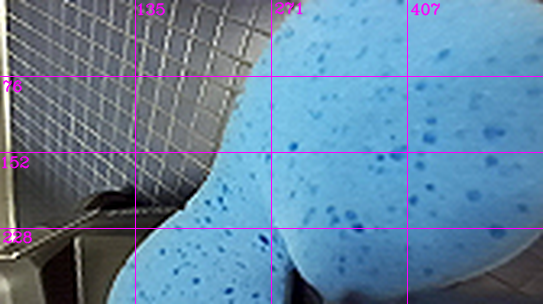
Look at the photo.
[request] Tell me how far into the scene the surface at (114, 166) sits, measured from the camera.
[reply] Roughly 68.2 centimetres.
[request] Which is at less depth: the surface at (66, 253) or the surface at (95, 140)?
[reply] the surface at (66, 253)
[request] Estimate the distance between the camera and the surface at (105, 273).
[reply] 35.1 centimetres from the camera.
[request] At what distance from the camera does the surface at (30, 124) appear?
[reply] Depth: 81.9 centimetres.
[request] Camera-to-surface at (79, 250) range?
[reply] Roughly 38.1 centimetres from the viewpoint.
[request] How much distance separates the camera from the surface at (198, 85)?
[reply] About 48.8 centimetres.
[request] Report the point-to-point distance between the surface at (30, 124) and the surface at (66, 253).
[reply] Around 63.3 centimetres.
